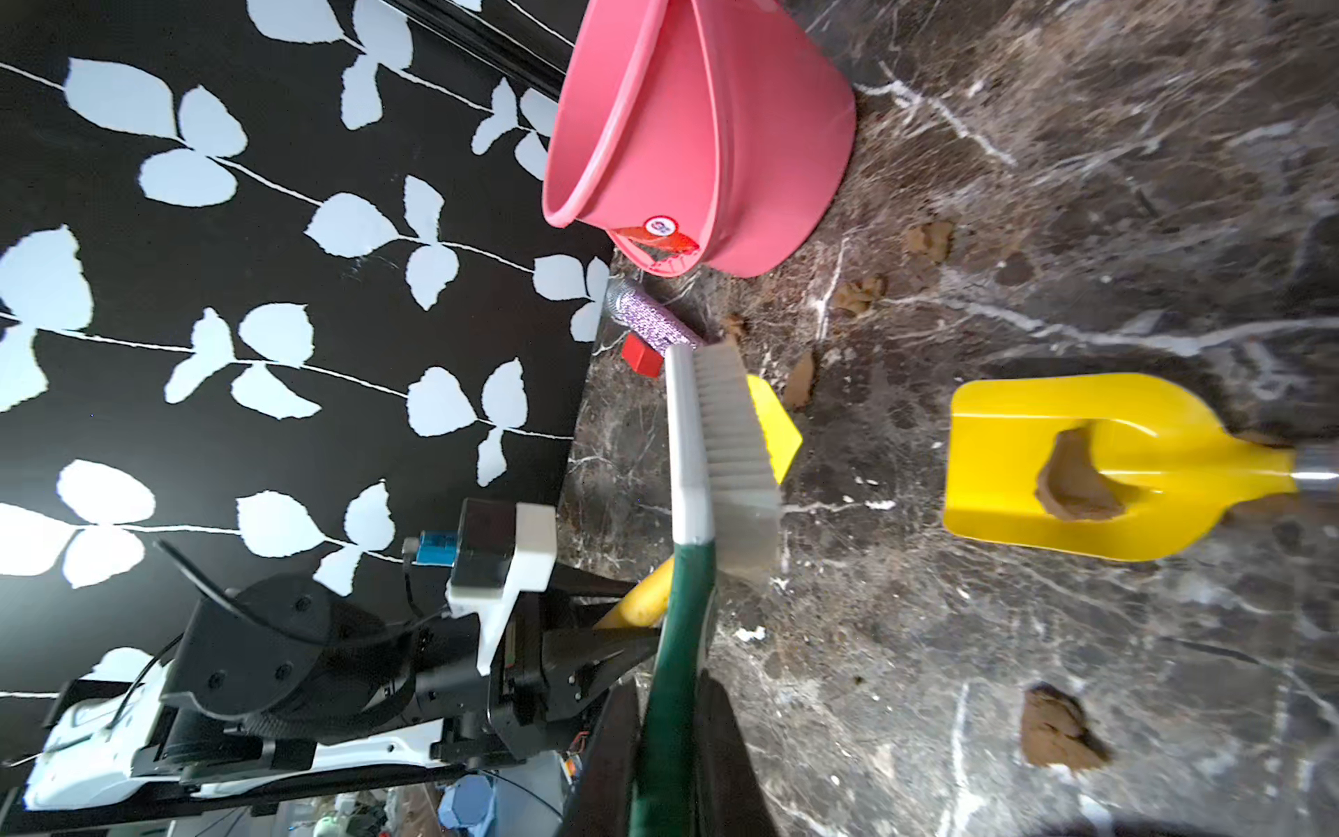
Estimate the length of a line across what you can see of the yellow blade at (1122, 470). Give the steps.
Actual size: about 6.7 cm
Opposite edges: (1116, 560), (1129, 374)
Size in pixels = sqrt((1129 - 1116)^2 + (560 - 374)^2) = 186 px
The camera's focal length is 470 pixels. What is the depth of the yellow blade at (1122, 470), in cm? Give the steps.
Depth = focal length * actual size / size in pixels = 470 * 6.7 / 186 = 16.9 cm
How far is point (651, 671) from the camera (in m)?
0.435
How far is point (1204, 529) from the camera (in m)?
0.161
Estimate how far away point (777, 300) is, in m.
0.388
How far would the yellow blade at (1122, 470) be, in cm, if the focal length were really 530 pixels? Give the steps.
Depth = focal length * actual size / size in pixels = 530 * 6.7 / 186 = 19.1 cm
